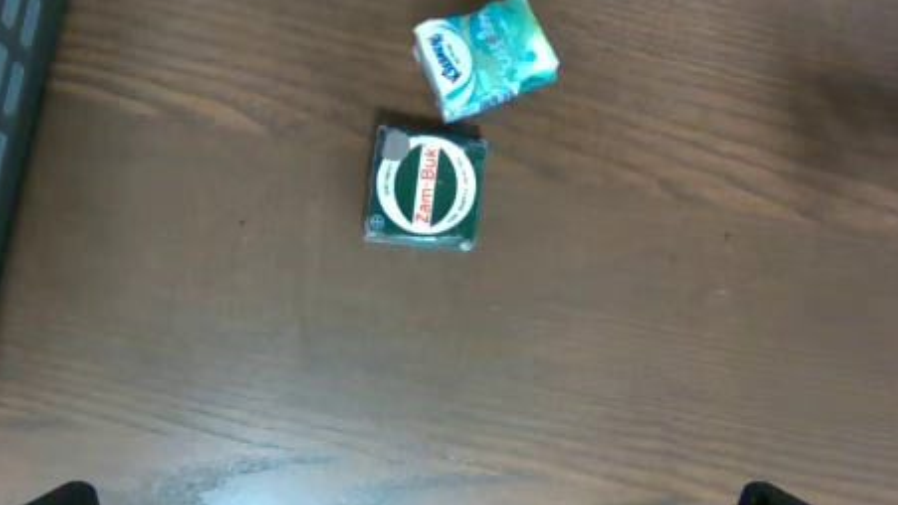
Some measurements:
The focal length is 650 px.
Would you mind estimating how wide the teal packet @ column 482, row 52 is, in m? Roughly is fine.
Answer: 0.07 m
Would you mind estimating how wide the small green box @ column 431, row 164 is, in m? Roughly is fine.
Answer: 0.06 m
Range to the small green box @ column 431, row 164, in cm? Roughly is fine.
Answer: 36 cm
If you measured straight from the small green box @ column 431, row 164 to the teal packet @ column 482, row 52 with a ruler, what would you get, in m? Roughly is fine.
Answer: 0.07 m
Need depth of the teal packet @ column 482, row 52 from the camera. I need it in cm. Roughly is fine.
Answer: 36 cm
